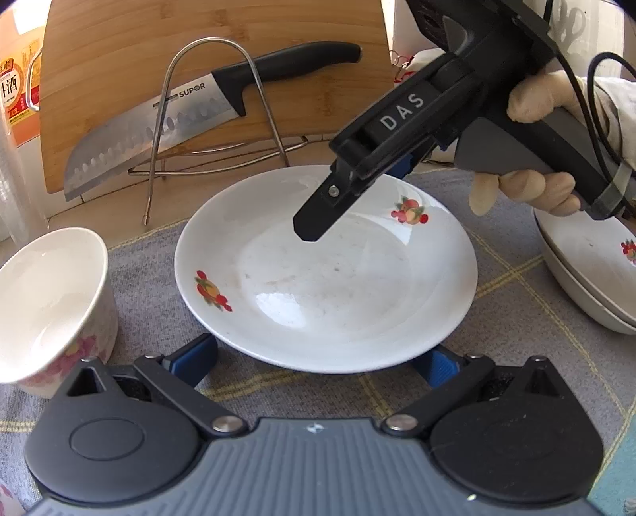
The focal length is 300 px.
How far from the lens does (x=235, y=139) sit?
230 mm

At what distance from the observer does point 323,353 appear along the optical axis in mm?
128

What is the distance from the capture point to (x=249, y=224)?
20.8 centimetres

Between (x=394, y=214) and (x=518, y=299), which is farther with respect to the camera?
(x=394, y=214)

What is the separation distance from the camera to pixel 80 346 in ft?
0.320

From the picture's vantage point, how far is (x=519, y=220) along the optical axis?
246mm

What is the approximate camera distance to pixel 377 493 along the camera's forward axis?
39 millimetres

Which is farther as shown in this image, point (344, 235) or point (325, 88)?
point (325, 88)

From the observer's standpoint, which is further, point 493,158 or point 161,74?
point 161,74

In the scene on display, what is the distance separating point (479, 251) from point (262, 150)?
23.7 centimetres

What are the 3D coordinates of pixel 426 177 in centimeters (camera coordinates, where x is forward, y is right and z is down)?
(29.9, 12.2, -9.8)

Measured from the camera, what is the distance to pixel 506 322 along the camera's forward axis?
6.27 inches

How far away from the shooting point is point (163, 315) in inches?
6.38

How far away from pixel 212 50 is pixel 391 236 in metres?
0.217

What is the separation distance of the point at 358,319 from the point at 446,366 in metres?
0.066

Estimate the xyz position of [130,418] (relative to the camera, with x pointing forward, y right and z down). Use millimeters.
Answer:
(53, -43, 36)

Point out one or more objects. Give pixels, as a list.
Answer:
- light sleeve (619, 103)

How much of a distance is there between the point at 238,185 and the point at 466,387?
7.69 inches
